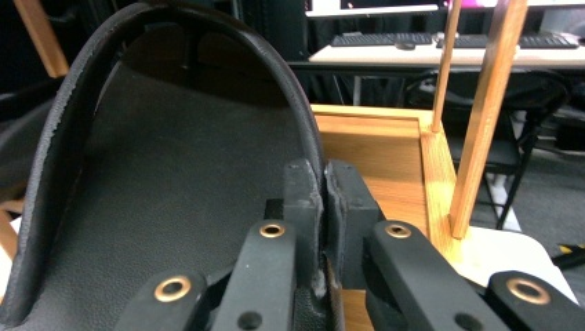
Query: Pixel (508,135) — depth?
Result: Around 1.091 meters.
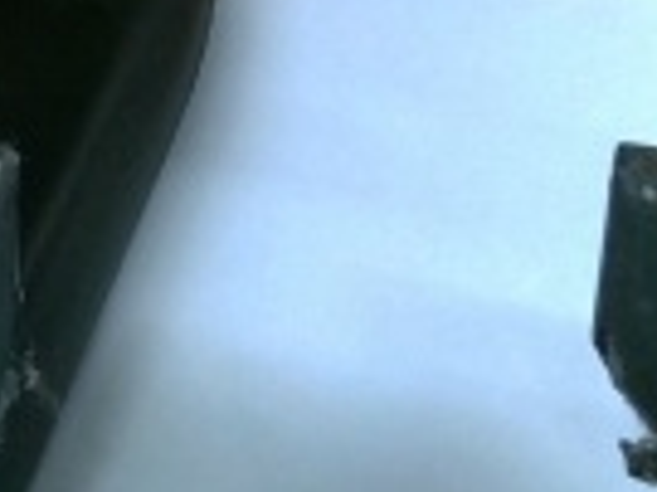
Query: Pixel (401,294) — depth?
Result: Around 0.163 meters.
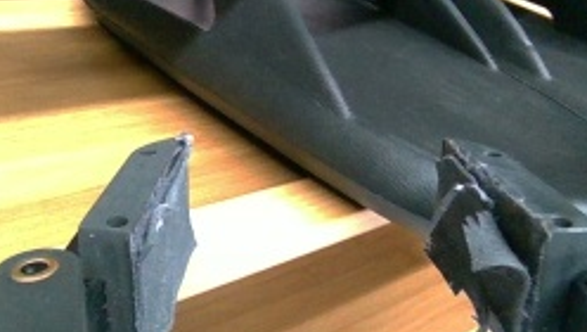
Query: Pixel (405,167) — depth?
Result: Around 0.132 meters.
